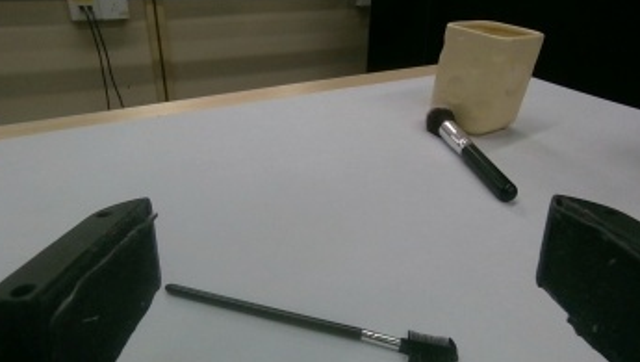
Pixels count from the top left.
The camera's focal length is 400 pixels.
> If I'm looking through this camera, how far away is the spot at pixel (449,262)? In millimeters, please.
About 276 mm
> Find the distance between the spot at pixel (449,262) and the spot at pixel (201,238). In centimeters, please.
About 17.2 cm
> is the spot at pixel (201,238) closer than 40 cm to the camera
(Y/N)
Y
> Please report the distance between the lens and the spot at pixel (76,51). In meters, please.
About 1.278 m
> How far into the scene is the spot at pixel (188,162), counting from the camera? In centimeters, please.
About 36.8 cm
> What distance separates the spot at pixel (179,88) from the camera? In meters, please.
About 1.559 m
